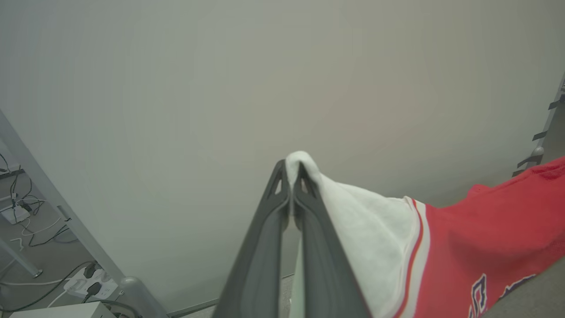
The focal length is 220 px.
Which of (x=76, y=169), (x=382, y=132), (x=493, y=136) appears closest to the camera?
(x=76, y=169)

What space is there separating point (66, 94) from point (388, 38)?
1.606 feet

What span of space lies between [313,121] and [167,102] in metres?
0.232

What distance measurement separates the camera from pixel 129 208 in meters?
0.371

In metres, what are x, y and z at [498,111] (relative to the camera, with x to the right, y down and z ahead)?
(0.493, -0.092, 0.465)

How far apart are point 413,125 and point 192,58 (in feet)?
1.362

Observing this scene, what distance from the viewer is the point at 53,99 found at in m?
0.283

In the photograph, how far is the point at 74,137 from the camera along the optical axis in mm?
308

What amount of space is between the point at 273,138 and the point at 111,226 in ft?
1.088

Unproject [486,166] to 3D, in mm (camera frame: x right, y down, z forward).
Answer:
(518, 38, 523)

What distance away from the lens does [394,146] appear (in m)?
0.435

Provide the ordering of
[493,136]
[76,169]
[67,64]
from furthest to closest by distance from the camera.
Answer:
[493,136]
[76,169]
[67,64]

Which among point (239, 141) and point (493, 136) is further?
point (493, 136)

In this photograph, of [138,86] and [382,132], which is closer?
[138,86]

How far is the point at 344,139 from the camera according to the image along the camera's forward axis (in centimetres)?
40.3

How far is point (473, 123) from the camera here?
0.460 metres

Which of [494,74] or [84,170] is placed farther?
[494,74]

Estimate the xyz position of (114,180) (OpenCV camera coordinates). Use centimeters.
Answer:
(-27.3, 4.7, 34.5)

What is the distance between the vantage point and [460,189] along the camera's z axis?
1.744ft

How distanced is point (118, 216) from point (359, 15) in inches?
20.57

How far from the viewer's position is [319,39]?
1.075ft

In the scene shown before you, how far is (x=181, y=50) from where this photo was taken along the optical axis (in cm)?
29.6

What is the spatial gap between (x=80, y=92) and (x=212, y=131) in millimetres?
183
